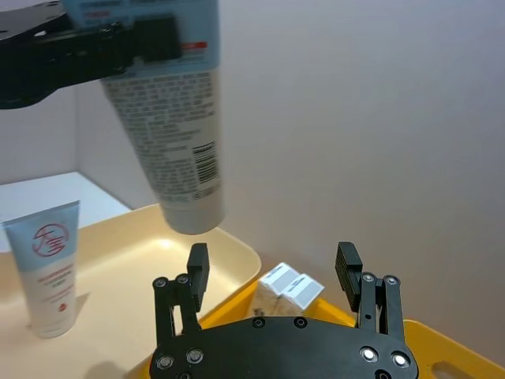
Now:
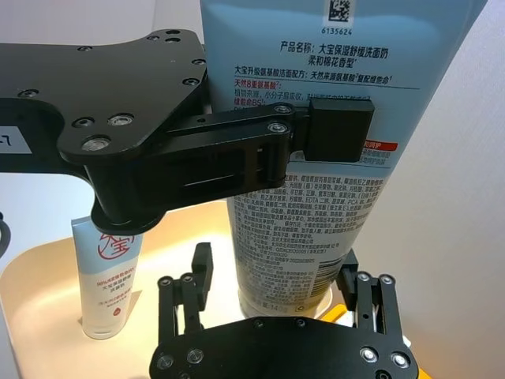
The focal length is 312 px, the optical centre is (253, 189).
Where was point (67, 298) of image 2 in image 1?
[15, 310]
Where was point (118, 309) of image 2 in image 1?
[63, 304]
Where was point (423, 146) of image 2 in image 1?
[300, 124]
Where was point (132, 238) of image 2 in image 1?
[66, 236]
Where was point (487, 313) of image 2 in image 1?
[369, 246]
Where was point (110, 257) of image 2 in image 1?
[46, 254]
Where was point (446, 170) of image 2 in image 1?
[319, 140]
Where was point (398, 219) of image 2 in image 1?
[296, 187]
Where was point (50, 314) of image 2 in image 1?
out of view
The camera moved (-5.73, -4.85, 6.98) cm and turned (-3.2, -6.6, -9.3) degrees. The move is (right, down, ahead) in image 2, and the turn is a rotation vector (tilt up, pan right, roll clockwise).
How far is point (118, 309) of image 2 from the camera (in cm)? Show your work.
Same point in image 1: (63, 304)
Lens distortion: small
Corrected for the turn = (63, 304) rotated by (3.2, 6.6, 9.3) degrees = (98, 252)
Parallax in y = 252 − 309 = -57 px
Pixels from centre = 252 − 189 = 63 px
Depth = (focal length × move down − pixels from centre × move ahead) / parallax = (312 × (-4.85) − 63 × 6.98) / (-57) = (-1513.2 − 439.74) / (-57) = -1952.94 / (-57) = 34.3 cm
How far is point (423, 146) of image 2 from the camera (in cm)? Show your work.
Same point in image 1: (300, 124)
Lens distortion: small
Corrected for the turn = (300, 124) rotated by (3.2, 6.6, 9.3) degrees = (350, 115)
Parallax in x = 350 − 423 = -73 px
Pixels from centre = 350 − 253 = 97 px
Depth = (focal length × move right − pixels from centre × move ahead) / parallax = (312 × (-5.73) − 97 × 6.98) / (-73) = (-1787.76 − 677.06) / (-73) = -2464.82 / (-73) = 33.8 cm
